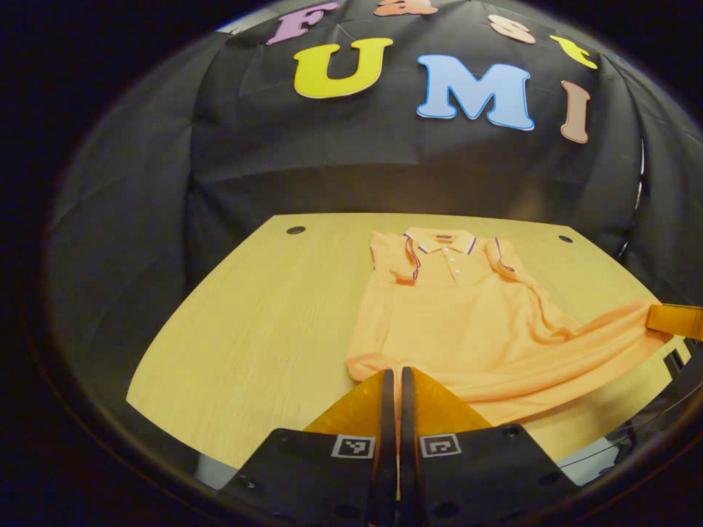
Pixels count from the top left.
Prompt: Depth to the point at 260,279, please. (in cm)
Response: 46.5 cm

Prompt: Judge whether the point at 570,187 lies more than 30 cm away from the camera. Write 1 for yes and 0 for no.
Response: 1

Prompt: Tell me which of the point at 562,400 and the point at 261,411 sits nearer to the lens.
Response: the point at 562,400

